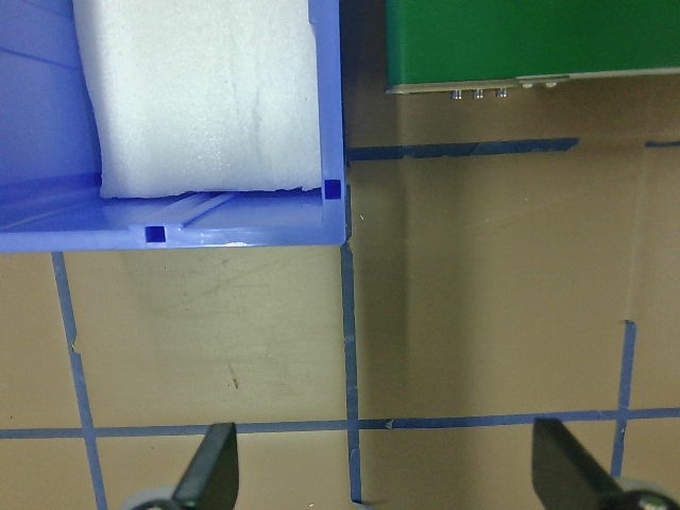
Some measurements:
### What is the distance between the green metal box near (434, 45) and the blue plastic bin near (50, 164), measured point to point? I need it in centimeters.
around 25.3 centimeters

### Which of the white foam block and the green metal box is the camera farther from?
the white foam block

